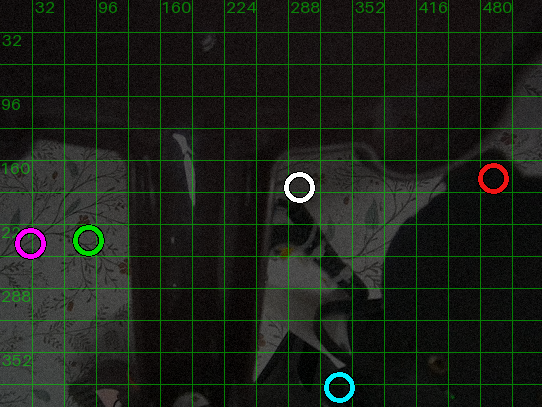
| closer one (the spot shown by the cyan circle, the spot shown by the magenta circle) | The spot shown by the cyan circle. |
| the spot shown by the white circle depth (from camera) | 40.0 cm. |
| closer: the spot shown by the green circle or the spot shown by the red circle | The spot shown by the red circle. |
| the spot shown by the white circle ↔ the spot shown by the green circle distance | 25.3 cm. |
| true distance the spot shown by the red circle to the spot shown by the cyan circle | 11.2 cm. |
